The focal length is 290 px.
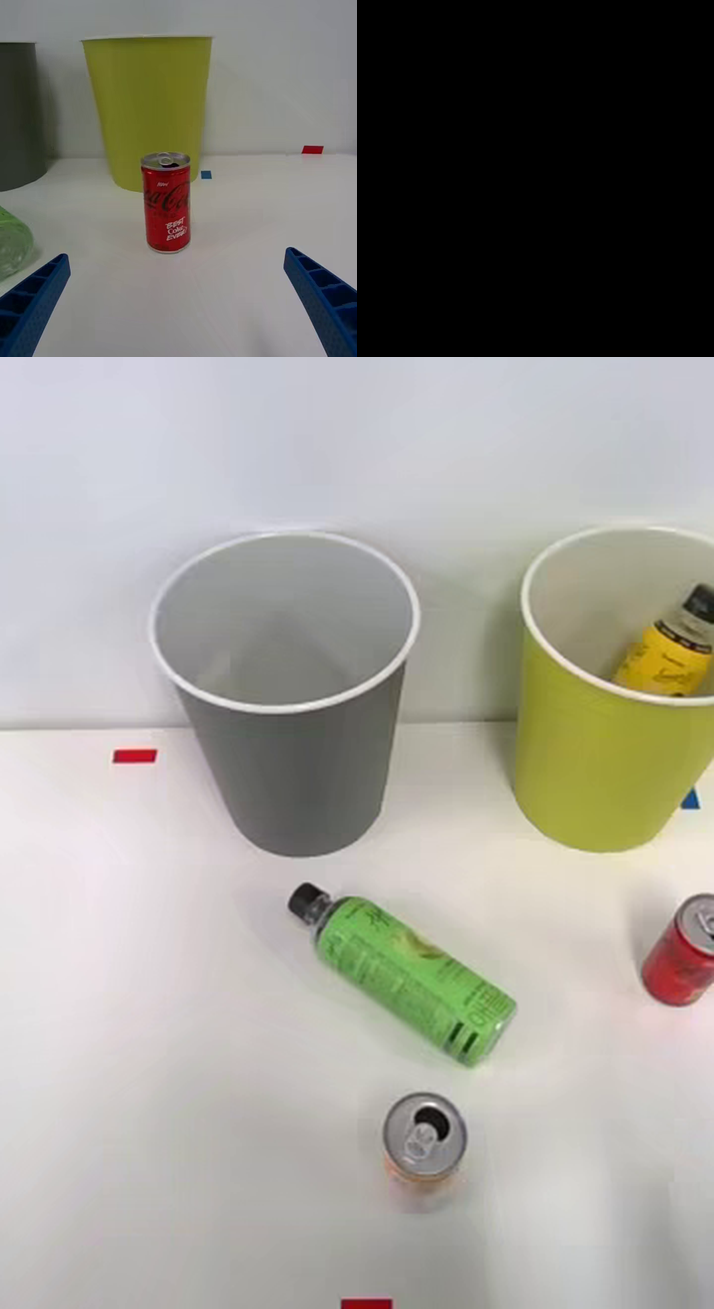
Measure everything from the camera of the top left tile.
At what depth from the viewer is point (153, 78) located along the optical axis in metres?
0.385

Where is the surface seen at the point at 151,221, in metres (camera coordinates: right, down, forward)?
(-0.029, 0.047, 0.316)

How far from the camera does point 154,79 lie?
0.385 metres

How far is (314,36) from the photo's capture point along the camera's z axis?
53.5cm

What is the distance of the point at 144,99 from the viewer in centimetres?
39.9

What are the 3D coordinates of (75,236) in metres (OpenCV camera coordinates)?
(-0.128, 0.073, 0.363)

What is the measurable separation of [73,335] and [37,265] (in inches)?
4.35

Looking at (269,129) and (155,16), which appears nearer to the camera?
(155,16)

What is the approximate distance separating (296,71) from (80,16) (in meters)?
0.419

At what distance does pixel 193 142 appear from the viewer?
46.9cm

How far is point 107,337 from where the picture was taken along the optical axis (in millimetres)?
234

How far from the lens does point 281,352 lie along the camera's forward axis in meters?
0.221

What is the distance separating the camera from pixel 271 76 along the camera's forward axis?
565mm

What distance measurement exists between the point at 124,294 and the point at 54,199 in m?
0.241

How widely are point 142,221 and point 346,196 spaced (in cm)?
31.6

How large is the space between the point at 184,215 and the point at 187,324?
0.109 m

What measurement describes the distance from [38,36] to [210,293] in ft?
1.766

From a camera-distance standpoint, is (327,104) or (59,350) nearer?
(59,350)

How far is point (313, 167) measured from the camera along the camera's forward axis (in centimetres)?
55.9

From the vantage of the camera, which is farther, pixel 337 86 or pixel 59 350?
pixel 337 86

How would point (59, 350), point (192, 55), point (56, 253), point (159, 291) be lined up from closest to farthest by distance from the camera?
1. point (59, 350)
2. point (159, 291)
3. point (56, 253)
4. point (192, 55)

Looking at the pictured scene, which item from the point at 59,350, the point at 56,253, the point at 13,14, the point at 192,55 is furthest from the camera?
the point at 13,14

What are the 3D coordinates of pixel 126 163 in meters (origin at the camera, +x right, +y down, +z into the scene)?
(-0.082, -0.024, 0.456)
